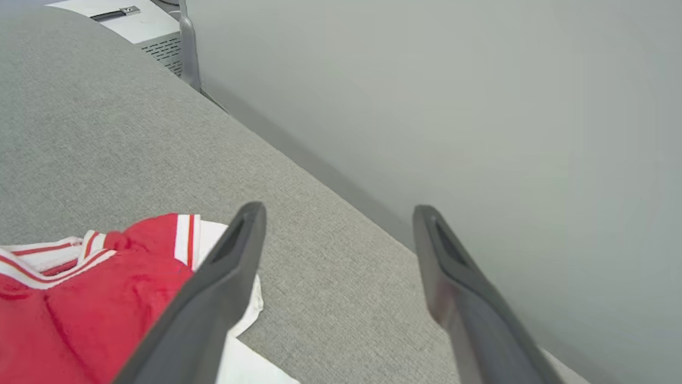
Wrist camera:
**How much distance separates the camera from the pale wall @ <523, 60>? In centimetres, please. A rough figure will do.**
I'd say 35 centimetres.

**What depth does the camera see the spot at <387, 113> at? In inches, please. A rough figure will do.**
That's 20 inches.

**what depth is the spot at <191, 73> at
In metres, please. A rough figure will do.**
Estimated at 0.85 metres.

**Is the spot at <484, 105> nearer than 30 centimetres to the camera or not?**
No.

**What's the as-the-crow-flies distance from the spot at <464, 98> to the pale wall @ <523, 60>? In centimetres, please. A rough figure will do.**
Straight line: 8 centimetres.

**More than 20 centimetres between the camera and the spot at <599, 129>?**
Yes.

